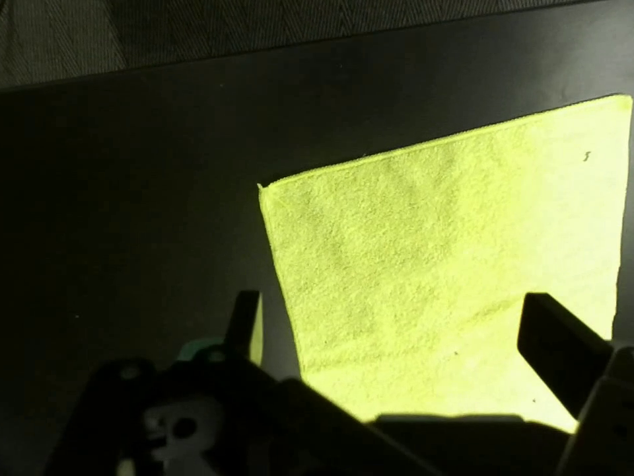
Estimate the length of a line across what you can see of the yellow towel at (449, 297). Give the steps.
Actual span ≈ 31.6 cm
Edges: (295, 335), (619, 256)
Span in the image = √((619 − 295)² + (335 − 256)²) = 333 px
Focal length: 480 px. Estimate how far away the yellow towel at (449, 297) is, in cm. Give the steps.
Distance = focal length × actual span / span in the image = 480 × 31.6 / 333 = 45.5 cm
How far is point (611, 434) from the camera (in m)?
0.083
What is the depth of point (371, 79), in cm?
39.0
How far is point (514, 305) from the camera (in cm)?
47.2
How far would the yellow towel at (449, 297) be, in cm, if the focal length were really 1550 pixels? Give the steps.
Distance = focal length × actual span / span in the image = 1550 × 31.6 / 333 = 147.1 cm
